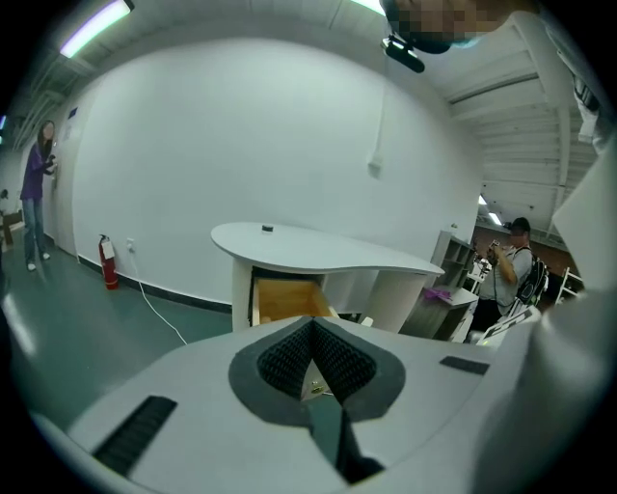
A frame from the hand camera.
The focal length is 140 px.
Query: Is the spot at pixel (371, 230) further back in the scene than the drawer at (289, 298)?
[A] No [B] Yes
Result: B
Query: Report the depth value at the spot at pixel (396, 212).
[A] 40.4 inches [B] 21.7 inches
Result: A
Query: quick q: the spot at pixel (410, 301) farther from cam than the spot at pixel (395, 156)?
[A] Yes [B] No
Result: B
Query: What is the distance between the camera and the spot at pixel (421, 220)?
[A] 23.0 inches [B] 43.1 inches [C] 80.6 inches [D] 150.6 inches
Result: B
